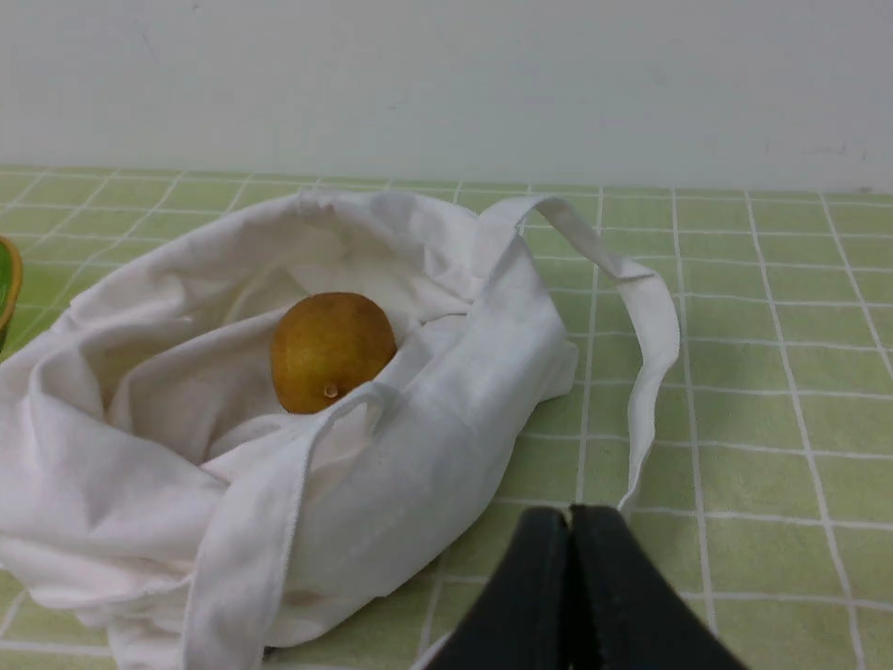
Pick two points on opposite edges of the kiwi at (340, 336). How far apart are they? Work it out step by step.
Real size ≈ 5.3 cm
Edge pixels: (272, 379), (382, 310)
Size in pixels = √((382 - 272)² + (379 - 310)²) = 130 px
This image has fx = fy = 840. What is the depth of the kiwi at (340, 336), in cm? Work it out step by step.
Distance = focal length · real size / size in pixels = 840 · 5.3 / 130 = 34.2 cm
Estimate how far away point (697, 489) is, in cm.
36.2
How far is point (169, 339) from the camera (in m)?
0.349
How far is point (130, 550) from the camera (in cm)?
23.8
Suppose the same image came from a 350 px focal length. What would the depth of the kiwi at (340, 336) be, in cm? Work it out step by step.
Distance = focal length · real size / size in pixels = 350 · 5.3 / 130 = 14.3 cm
